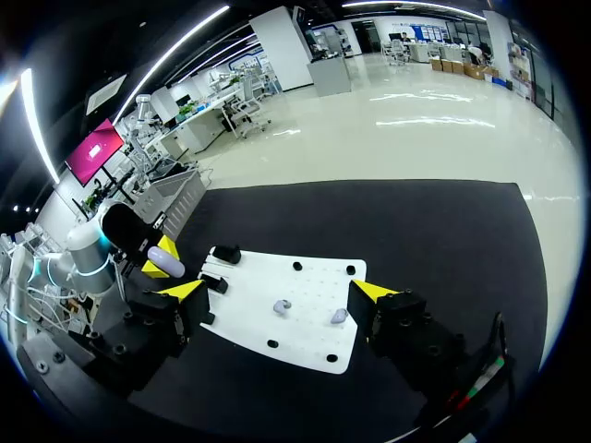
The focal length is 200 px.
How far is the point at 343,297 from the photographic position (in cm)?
23.2

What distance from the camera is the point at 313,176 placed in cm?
172.7

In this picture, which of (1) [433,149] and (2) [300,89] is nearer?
(1) [433,149]

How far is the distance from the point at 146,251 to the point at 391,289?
37.7 centimetres

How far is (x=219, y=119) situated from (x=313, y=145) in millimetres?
2848

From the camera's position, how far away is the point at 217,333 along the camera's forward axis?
0.836ft

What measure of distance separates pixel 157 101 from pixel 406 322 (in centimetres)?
699.6

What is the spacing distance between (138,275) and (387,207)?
64.4cm

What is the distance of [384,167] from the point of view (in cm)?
146.9

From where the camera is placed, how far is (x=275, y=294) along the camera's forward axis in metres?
0.271

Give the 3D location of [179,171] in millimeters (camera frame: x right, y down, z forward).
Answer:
(-1218, -517, 2000)

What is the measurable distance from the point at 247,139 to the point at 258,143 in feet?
1.406

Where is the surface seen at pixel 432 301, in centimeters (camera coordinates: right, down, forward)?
(19.0, 11.0, 18.0)

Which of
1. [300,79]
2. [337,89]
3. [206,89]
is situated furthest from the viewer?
[206,89]

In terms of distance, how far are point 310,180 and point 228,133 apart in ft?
9.337

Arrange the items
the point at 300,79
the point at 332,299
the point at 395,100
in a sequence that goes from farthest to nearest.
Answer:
the point at 300,79 > the point at 395,100 > the point at 332,299

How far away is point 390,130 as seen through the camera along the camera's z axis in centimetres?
180.4

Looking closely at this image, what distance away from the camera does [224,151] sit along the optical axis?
304.3 centimetres

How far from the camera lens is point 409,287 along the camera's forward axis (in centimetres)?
20.7

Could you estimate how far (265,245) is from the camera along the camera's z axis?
1.144 ft

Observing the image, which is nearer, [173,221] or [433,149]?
[173,221]

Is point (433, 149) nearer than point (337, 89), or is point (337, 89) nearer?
point (433, 149)

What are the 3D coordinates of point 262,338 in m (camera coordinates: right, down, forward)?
(-0.030, 0.169, 0.230)
